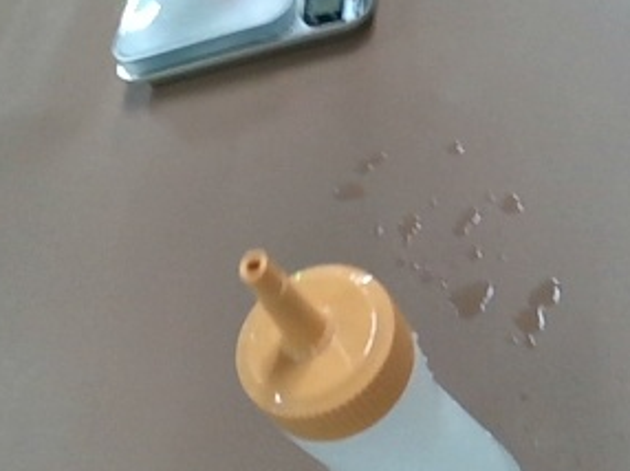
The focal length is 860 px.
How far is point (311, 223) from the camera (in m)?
0.508
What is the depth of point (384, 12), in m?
0.593
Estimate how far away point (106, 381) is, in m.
0.503
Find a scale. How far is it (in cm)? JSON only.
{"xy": [183, 27], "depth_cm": 61.6}
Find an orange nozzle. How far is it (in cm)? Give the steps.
Location: (305, 329)
Edges: (241, 263), (317, 349)
Size in pixels = √((317 - 241)² + (349 - 263)²) = 115 px
Actual size ≈ 3.4 cm
Distance from the camera = focal length · actual size / size in pixels = 860 · 3.4 / 115 = 25.4 cm
